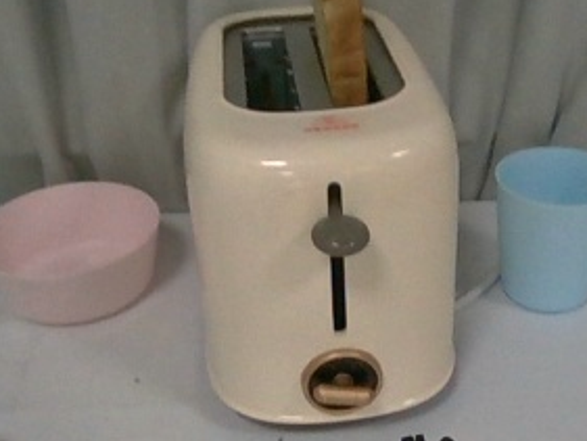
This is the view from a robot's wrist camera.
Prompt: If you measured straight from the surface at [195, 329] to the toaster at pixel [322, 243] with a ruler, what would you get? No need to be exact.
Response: 20 cm

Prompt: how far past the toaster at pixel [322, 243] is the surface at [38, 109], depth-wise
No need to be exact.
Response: 23 cm

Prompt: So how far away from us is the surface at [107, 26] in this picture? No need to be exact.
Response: 53 cm

